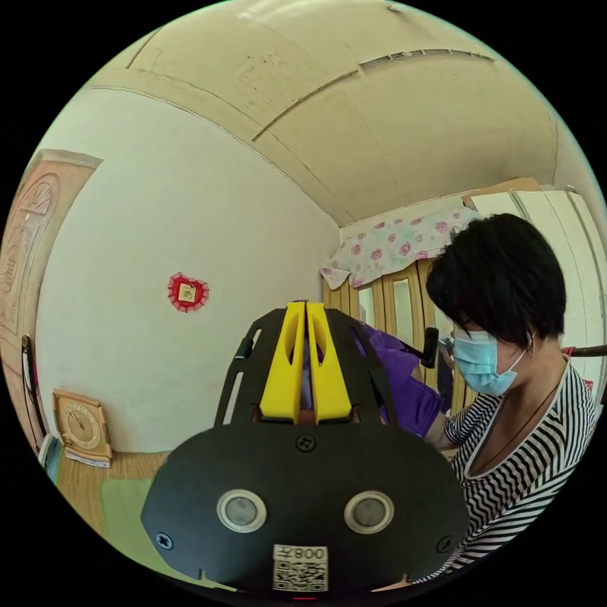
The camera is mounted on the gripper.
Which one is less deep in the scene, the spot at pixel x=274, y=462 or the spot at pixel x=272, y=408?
spot at pixel x=274, y=462
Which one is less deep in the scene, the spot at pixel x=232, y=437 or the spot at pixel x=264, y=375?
spot at pixel x=232, y=437
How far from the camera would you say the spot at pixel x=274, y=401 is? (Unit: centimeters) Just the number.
6.4
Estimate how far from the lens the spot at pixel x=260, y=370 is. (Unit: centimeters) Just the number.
7.5
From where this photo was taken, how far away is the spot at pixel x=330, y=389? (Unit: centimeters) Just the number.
6.9
